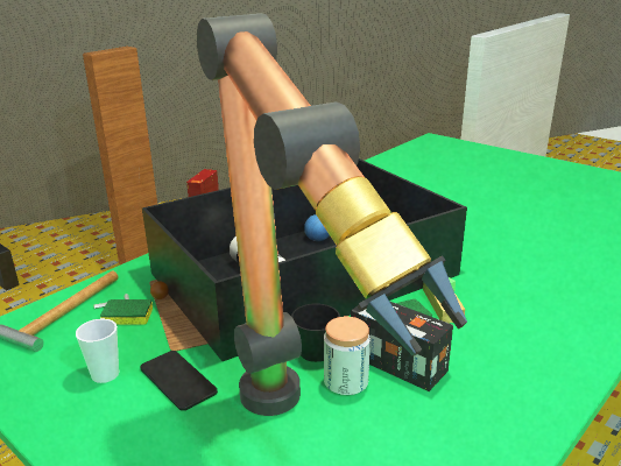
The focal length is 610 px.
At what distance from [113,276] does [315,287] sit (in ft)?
1.650

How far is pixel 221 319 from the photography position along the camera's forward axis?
43.38 inches

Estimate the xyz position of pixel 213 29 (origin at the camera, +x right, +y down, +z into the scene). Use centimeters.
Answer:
(-12.5, -26.1, 79.2)

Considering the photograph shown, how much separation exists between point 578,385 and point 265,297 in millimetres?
575

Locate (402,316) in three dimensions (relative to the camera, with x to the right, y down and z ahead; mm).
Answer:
(163, 148, 1091)

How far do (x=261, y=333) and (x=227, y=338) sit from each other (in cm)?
18.2

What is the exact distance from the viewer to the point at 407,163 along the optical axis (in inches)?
83.28

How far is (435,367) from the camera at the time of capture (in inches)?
41.38

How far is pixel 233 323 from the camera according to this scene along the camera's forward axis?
1.119 meters

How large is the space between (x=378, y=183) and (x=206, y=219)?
0.453 meters

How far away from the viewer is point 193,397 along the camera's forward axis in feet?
3.402

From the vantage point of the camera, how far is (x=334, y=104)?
0.656 meters

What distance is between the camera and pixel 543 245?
1.555 meters

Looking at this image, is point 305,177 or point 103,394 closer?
point 305,177

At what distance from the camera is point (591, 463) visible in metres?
2.030

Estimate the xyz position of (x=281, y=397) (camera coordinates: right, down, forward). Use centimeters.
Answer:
(-4.8, 27.0, 99.8)

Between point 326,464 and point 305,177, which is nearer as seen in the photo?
point 305,177

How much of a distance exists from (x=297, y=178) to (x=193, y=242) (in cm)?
88.4

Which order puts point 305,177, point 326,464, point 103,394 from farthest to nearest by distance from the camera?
1. point 103,394
2. point 326,464
3. point 305,177

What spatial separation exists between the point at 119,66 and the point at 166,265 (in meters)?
1.578

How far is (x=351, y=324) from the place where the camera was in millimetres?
1041

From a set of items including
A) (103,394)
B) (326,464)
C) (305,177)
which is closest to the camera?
(305,177)
